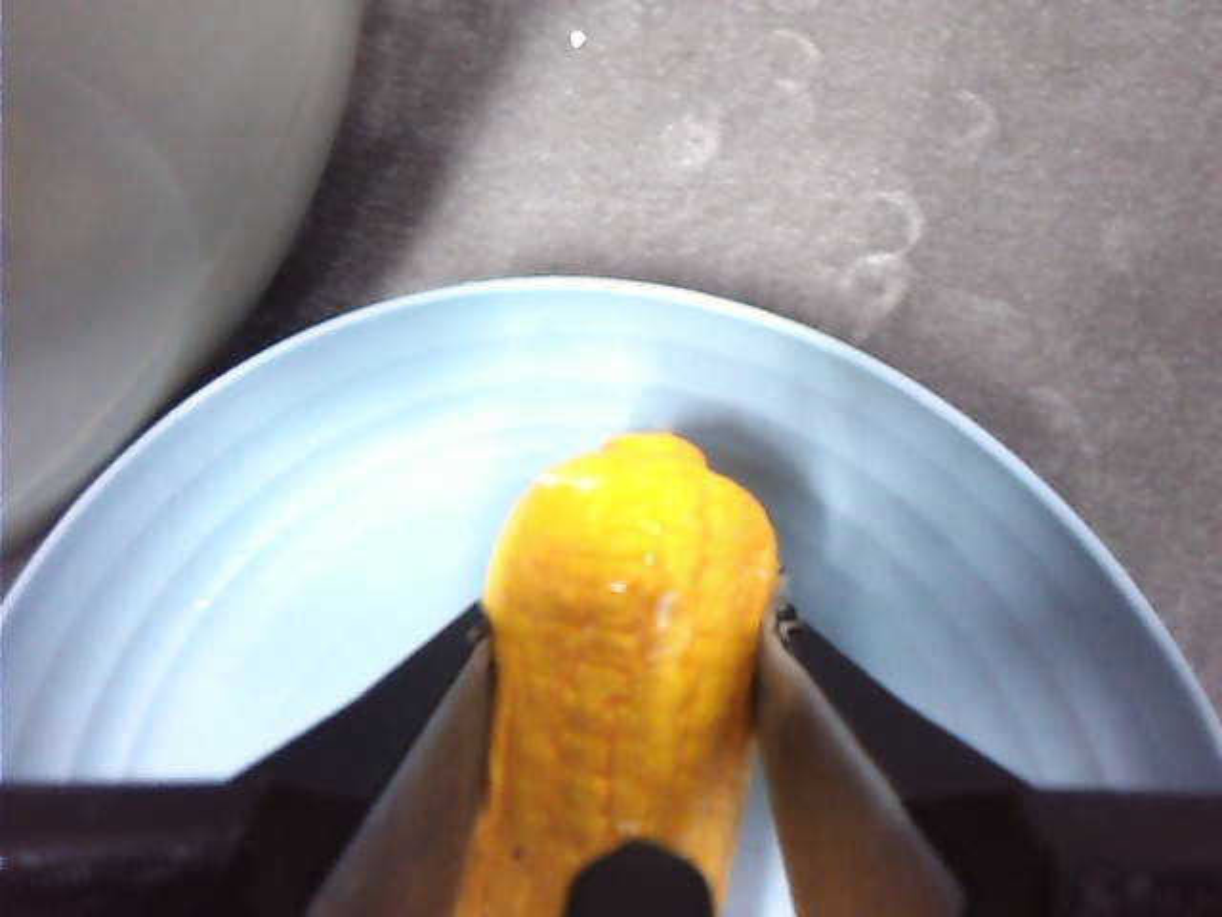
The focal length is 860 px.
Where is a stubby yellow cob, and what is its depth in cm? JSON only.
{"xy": [631, 591], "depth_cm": 10.8}
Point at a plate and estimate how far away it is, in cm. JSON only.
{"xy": [294, 530], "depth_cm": 15.6}
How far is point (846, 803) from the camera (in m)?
0.091
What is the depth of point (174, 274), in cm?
13.6
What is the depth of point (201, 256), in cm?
13.8
